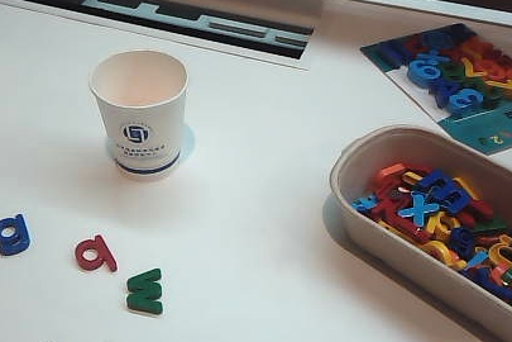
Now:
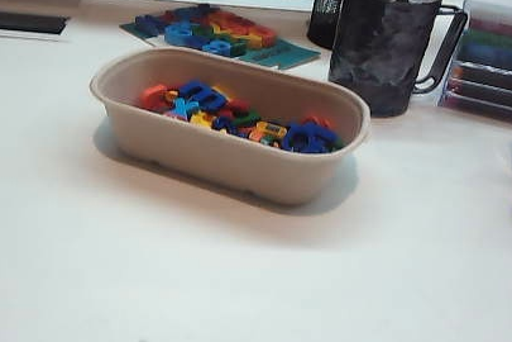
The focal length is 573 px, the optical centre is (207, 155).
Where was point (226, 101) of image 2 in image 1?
[470, 203]
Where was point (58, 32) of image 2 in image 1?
[299, 56]
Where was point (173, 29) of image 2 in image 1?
[419, 66]
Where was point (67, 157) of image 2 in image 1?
[297, 234]
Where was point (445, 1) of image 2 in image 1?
out of view
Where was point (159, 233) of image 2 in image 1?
out of view
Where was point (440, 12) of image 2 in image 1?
out of view
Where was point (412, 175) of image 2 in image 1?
out of view
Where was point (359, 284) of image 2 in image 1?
out of view
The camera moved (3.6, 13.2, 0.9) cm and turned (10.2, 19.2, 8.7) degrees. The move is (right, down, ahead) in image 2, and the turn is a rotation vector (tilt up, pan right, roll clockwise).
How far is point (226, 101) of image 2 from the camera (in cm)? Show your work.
In image 1: (470, 203)
Lens distortion: small
With the camera's turn undone = (470, 203) rotated by (-10.2, -19.2, -8.7) degrees = (277, 275)
Parallax in y = 275 - 101 = 174 px
Pixels from centre = 275 - 155 = 120 px
Depth = (focal length * move down - pixels from centre * move ahead) / parallax = (573 * 13.2 - 120 * 0.9) / 174 = (7563.6 - 108) / 174 = 7455.6 / 174 = 42.8 cm
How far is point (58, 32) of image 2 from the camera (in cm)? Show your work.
In image 1: (299, 56)
Lens distortion: small
With the camera's turn undone = (299, 56) rotated by (-10.2, -19.2, -8.7) degrees = (97, 161)
Parallax in y = 161 - 32 = 129 px
Pixels from centre = 161 - 155 = 6 px
Depth = (focal length * move down - pixels from centre * move ahead) / parallax = (573 * 13.2 - 6 * 0.9) / 129 = (7563.6 - 5.4) / 129 = 7558.2 / 129 = 58.6 cm
